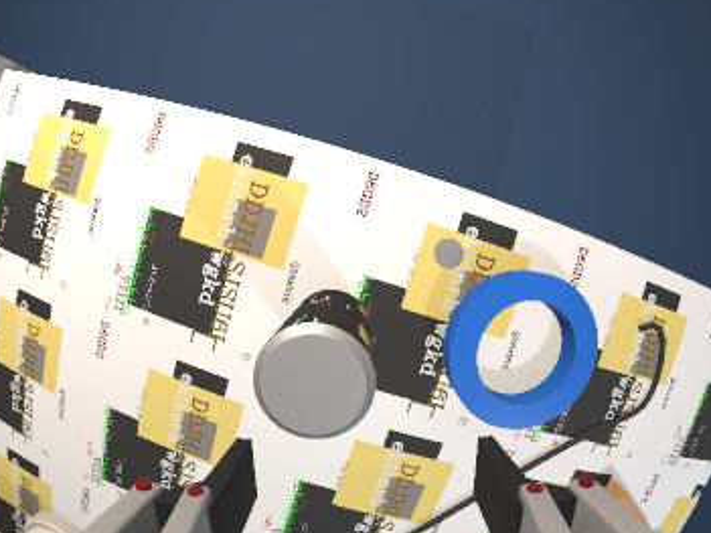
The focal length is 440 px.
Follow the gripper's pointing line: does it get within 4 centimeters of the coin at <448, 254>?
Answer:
nope
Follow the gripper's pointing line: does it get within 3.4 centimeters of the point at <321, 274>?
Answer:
nope
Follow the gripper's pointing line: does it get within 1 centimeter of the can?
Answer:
nope
